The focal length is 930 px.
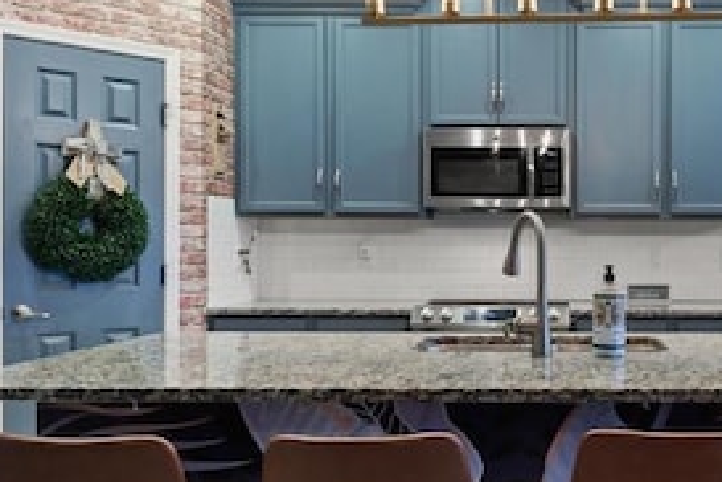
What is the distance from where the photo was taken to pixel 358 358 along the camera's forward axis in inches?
93.1

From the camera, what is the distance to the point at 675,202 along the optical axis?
4485 millimetres

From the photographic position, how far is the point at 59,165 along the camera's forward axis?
4138 mm

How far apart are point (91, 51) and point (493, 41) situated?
185 cm

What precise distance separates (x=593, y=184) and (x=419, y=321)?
3.72ft

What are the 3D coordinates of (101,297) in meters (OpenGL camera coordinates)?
(-1.09, -0.25, -4.20)

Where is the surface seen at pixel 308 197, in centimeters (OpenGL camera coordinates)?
(-25, 22, -480)

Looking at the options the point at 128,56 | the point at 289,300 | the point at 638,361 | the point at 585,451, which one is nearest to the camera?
the point at 585,451

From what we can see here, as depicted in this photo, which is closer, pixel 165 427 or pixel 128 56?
pixel 165 427

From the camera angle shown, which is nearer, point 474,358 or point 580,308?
point 474,358

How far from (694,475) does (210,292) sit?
3.25 metres

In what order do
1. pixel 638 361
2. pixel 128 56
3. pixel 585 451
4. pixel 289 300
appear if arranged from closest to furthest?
pixel 585 451
pixel 638 361
pixel 128 56
pixel 289 300

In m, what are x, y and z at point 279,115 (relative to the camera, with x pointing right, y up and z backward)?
(-0.39, 0.64, -4.82)

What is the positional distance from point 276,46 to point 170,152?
834 mm

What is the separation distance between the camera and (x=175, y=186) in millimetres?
4414

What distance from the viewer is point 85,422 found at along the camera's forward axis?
2.41 meters

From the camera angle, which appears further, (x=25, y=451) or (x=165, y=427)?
(x=165, y=427)

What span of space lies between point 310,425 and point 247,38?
2.98m

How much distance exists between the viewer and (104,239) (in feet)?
13.4

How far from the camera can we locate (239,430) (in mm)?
2337

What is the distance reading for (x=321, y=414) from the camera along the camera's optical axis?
230cm

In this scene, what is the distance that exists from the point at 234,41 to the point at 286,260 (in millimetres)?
1179

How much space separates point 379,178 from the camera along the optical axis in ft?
15.5
